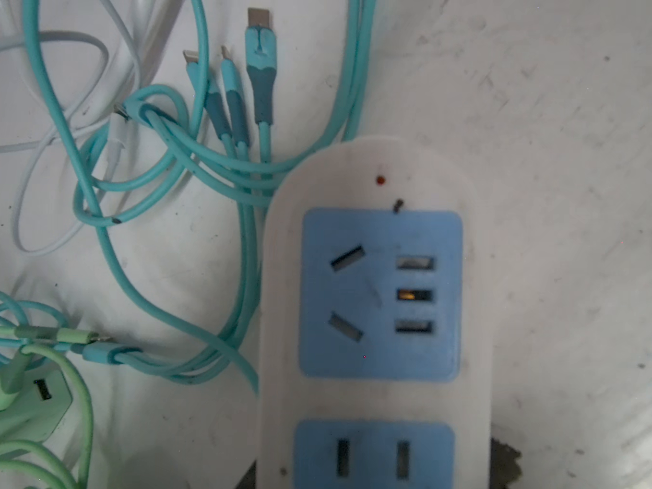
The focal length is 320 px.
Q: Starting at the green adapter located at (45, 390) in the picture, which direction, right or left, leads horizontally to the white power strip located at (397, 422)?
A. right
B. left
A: A.
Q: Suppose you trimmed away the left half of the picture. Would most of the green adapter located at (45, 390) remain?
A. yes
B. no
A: B.
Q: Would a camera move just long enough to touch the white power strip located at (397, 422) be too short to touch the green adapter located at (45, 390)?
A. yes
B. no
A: A.
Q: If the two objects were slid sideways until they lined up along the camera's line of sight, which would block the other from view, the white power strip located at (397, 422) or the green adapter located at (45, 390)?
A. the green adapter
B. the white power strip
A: B.
